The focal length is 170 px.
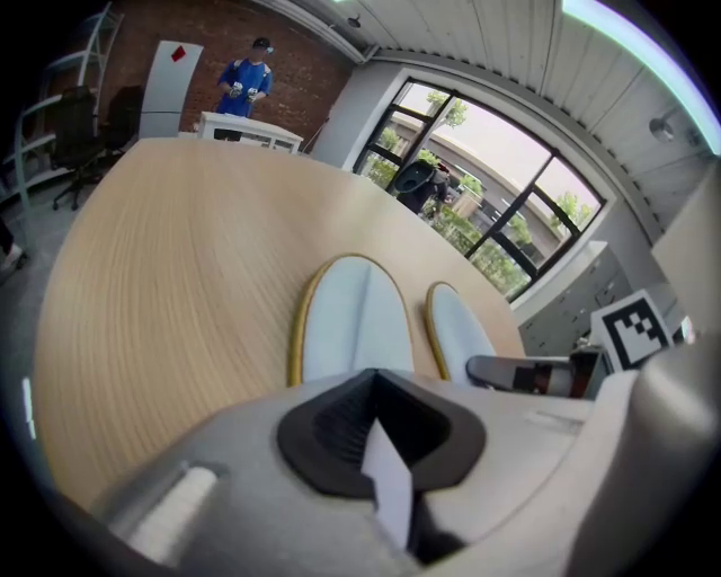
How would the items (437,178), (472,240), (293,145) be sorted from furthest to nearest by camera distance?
(472,240), (437,178), (293,145)

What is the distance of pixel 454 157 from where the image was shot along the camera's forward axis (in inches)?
74.14

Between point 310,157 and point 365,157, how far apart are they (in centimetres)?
122.2

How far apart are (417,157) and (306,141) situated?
216.1cm

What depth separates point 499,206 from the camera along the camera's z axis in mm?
1752

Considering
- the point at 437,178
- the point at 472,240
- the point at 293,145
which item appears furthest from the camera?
the point at 472,240

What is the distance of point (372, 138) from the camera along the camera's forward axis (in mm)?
2377

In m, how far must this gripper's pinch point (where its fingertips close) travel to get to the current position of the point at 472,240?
2.532

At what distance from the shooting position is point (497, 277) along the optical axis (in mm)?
2006

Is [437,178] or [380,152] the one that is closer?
[437,178]

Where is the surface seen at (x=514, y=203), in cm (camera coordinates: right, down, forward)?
(184.3, -103.1, 159.9)

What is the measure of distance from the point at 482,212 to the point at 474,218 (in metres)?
0.131

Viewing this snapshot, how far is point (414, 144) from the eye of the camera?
2.058 meters

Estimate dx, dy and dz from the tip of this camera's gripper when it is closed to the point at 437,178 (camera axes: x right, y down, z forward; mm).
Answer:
(738, -1192, 1441)

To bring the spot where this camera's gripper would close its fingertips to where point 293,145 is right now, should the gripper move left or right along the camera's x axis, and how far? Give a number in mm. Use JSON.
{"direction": "left", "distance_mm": 637}

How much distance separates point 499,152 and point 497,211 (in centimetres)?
81.5

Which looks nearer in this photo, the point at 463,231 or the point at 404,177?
the point at 404,177

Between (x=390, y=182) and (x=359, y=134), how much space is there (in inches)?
38.20

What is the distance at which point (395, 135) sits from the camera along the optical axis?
2.228m

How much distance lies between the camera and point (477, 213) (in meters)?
1.950

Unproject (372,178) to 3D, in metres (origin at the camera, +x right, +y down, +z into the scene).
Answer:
(0.085, -1.898, 2.711)

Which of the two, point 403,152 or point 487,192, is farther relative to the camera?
point 403,152

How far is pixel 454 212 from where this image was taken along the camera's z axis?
6.968ft

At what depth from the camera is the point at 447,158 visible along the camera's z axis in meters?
1.940

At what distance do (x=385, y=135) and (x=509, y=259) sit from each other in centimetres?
275.7

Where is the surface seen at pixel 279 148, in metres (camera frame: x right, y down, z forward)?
(-1.602, -2.514, 2.380)
